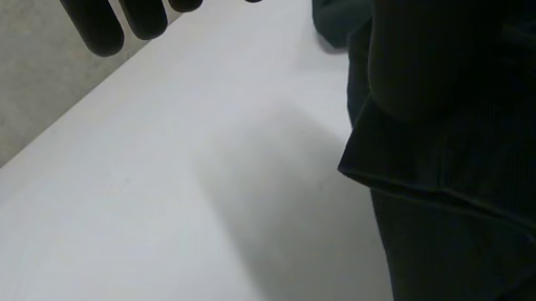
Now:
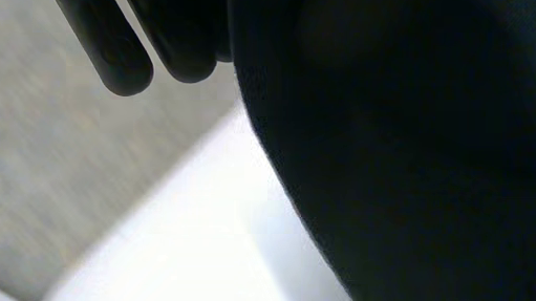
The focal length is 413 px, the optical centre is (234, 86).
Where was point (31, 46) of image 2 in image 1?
out of view
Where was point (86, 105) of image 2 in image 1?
[27, 14]
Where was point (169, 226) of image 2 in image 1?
[94, 119]
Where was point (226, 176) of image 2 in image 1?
[144, 80]
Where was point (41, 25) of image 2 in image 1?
out of view
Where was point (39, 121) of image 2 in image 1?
out of view
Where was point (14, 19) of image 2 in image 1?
out of view
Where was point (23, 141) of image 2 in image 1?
out of view
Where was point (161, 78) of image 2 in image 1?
out of view
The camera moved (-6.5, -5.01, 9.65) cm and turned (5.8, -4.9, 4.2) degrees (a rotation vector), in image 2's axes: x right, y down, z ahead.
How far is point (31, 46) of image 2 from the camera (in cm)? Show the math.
Match in image 1: out of view, so can't triangulate
Estimated depth ~ 53.0 cm
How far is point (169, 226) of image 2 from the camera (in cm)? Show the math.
Match in image 1: (94, 119)
Lens distortion: small
Corrected for the turn = (94, 119) rotated by (-5.8, 4.9, -4.2) degrees = (135, 169)
Shift in y = 169 - 226 = -57 px
Pixels from centre = 169 - 86 = 83 px
Depth = (focal length * move down - pixels from centre * move ahead) / shift = (413 * (-5.01) - 83 * 9.65) / (-57) = (-2069.13 - 800.95) / (-57) = -2870.08 / (-57) = 50.4 cm
